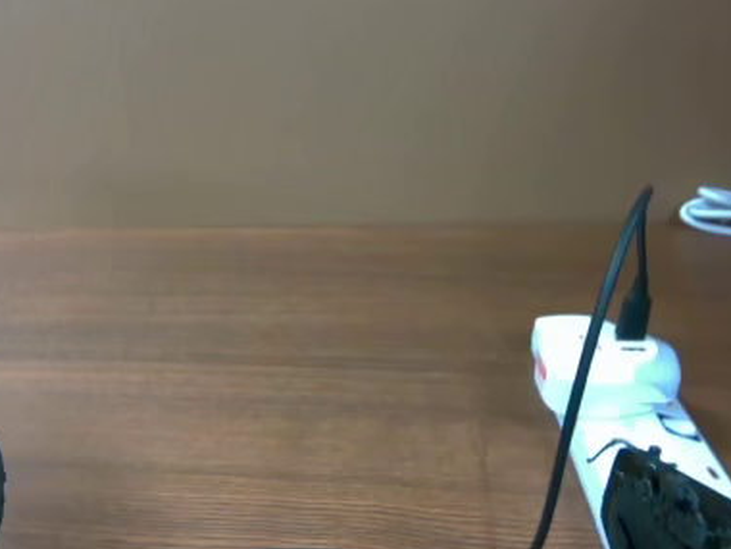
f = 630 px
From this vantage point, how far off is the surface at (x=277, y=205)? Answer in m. 0.630 m
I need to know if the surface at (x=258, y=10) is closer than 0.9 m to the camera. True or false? True
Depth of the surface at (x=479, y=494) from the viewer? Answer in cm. 33.4 cm
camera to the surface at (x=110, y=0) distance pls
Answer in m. 0.533 m
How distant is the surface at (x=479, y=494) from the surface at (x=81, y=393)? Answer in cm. 25.7 cm
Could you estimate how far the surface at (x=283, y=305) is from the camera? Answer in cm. 50.0 cm
